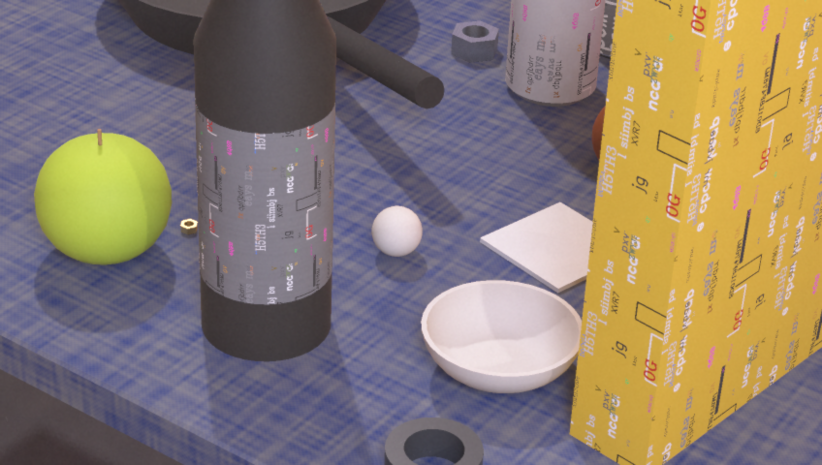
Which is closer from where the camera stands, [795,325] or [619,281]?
[619,281]

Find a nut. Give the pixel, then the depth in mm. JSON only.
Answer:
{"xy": [474, 42], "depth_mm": 1367}

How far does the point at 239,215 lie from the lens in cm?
100.9

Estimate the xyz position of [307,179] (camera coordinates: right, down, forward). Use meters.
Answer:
(-0.056, -0.029, 1.005)

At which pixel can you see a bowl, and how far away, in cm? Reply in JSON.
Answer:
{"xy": [501, 335], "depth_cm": 108.3}

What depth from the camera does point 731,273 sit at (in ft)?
3.160

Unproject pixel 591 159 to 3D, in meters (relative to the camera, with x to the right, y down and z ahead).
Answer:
(0.123, -0.050, 1.265)

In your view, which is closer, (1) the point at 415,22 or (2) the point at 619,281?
(2) the point at 619,281

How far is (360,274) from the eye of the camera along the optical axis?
1138mm

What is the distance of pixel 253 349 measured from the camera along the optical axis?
105.6 centimetres

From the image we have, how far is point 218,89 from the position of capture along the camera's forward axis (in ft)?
3.191

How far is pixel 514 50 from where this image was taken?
4.313 feet

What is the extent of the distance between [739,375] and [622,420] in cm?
8.3

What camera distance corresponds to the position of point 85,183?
1.089m

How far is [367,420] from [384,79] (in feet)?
0.969

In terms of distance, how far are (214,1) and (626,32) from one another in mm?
226

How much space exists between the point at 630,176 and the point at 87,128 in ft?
1.615

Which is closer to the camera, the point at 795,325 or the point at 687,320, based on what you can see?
the point at 687,320

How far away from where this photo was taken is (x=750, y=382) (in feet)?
3.404
